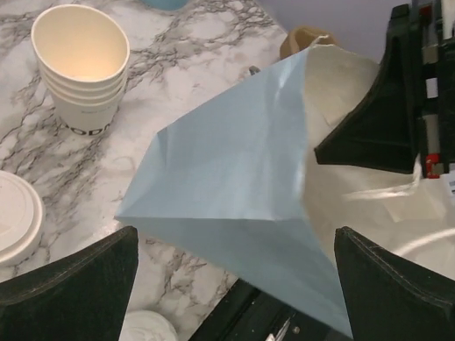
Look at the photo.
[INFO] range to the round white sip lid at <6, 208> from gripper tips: 10 inches
